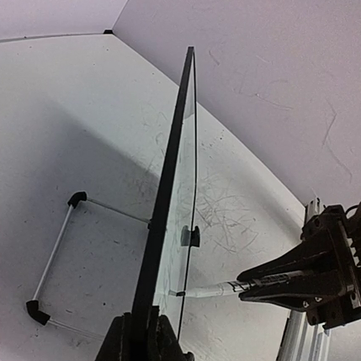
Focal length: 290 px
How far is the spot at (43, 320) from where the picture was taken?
216mm
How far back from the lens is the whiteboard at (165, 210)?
107mm
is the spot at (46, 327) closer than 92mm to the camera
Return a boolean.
false
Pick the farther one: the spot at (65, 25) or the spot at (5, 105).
the spot at (65, 25)
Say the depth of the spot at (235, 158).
635mm
